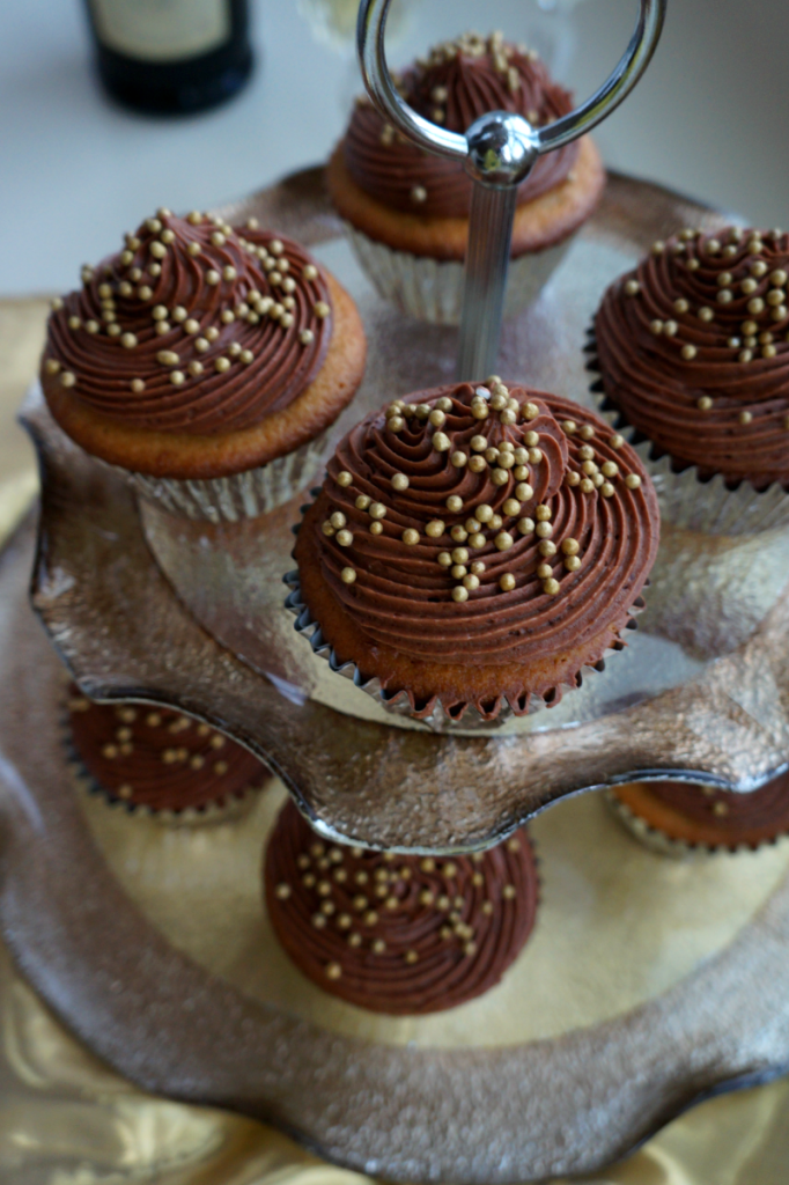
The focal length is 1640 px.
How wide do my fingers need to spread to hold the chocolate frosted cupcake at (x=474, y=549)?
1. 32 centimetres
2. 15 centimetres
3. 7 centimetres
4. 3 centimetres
3
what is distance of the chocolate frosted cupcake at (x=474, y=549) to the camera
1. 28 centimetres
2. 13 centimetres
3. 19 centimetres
1
